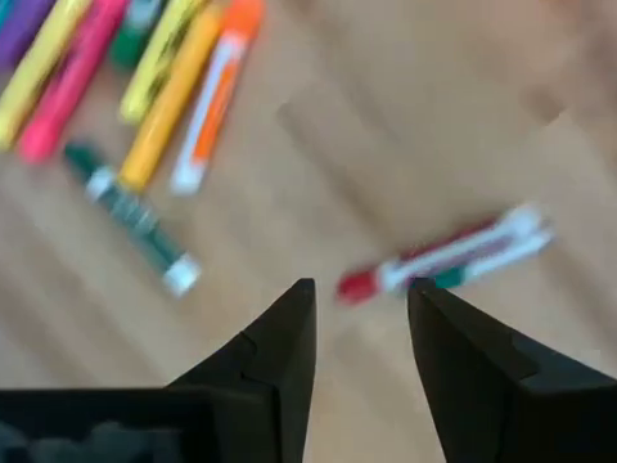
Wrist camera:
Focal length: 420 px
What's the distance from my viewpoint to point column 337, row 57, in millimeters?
249 millimeters
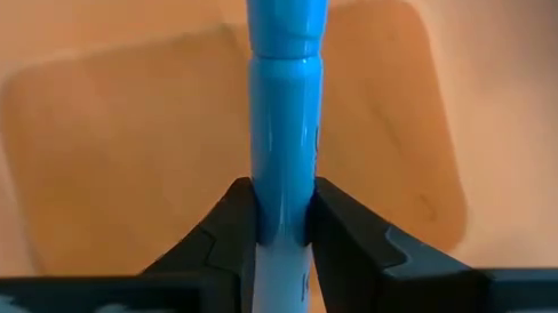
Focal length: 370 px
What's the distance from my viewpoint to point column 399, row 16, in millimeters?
149 millimeters
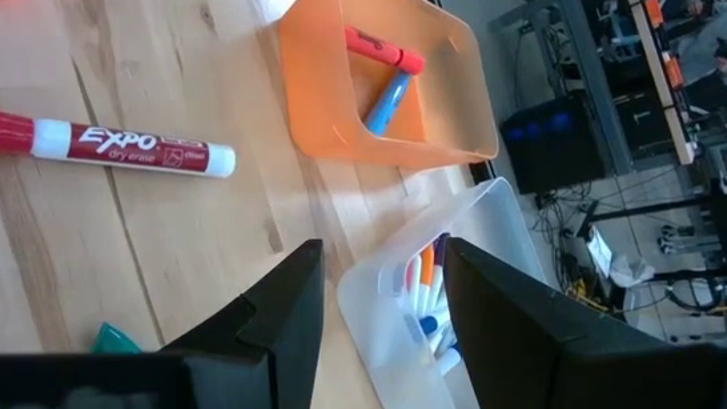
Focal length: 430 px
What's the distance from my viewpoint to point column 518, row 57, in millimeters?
3149 millimeters
